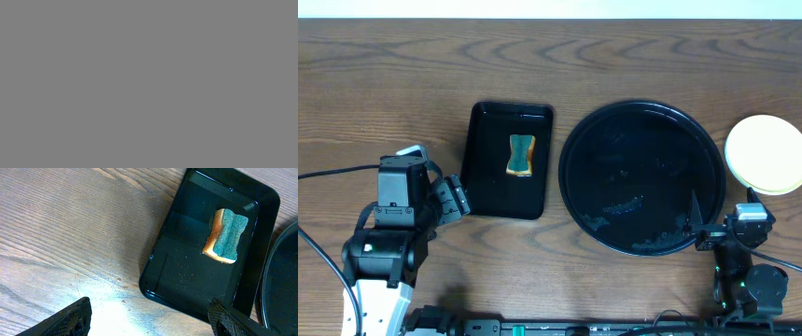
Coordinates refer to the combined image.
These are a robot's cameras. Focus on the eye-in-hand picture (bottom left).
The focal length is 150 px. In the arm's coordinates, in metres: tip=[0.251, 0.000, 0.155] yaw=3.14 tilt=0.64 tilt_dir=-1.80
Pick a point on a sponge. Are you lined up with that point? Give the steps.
Sponge: at (228, 235)
Where the gripper would land, going straight down: (133, 287)
Gap right in the image ≈ 0.161 m
Gap up in the image ≈ 0.090 m
Image right, in the arm's axes = (cos(yaw), sin(yaw)) = (cos(3.14), sin(3.14)) = (-1.000, 0.002)
Image up, in the arm's axes = (-sin(yaw), cos(yaw)) = (-0.002, -1.000)
Move = gap right * image right + gap up * image up = 0.161 * (-1.000, 0.002) + 0.090 * (-0.002, -1.000) = (-0.161, -0.090) m
New position = tip + move = (0.251, 0.000) + (-0.161, -0.090) = (0.090, -0.090) m
Length of the move = sqrt((-0.161)^2 + (-0.090)^2) = 0.184 m
Lined up (within 0.02 m)? 0.184 >= 0.02, so no
